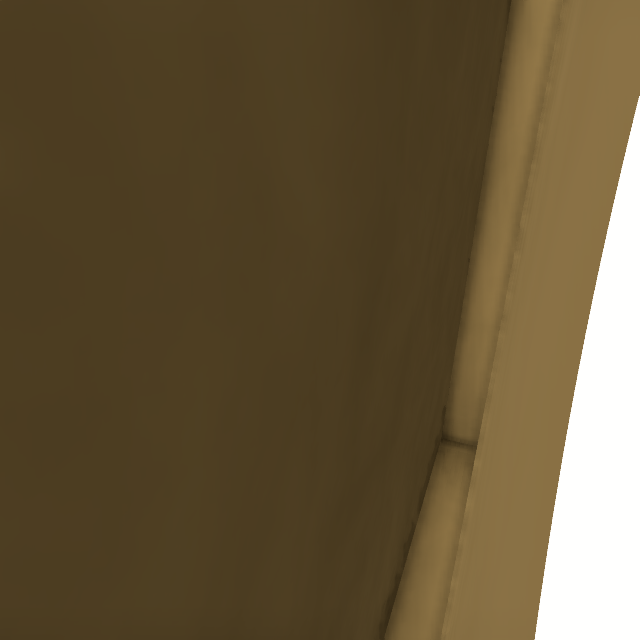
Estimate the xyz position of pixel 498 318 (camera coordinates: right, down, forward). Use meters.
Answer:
(0.674, -0.006, 2.254)

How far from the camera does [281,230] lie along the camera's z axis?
15.57 inches

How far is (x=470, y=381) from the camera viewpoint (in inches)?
94.31

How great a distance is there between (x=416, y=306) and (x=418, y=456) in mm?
723

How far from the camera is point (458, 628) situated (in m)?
0.095

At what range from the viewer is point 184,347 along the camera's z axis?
11.84 inches

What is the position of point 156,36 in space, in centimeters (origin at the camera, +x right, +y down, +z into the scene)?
(-6.4, -11.1, 23.5)

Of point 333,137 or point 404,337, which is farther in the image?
point 404,337

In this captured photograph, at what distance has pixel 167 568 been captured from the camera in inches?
12.89

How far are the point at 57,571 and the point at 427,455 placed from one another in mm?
1834

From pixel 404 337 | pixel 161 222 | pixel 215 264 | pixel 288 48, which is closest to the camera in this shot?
pixel 161 222

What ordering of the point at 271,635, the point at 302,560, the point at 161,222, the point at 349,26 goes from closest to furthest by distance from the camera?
the point at 161,222
the point at 349,26
the point at 271,635
the point at 302,560

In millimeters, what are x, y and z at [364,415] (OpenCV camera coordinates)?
(59, 127, 793)

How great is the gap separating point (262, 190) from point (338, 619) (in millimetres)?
753

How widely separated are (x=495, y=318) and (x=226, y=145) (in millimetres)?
2082

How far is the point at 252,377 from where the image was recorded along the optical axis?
0.394 meters

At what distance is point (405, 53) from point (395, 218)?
193mm

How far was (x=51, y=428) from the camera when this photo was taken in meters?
0.218

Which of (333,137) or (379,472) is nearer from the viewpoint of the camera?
(333,137)

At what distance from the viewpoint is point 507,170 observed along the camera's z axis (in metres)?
2.040

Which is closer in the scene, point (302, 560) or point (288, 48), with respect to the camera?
point (288, 48)

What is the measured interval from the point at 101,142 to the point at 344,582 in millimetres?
814

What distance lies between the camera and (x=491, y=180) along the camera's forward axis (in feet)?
6.791
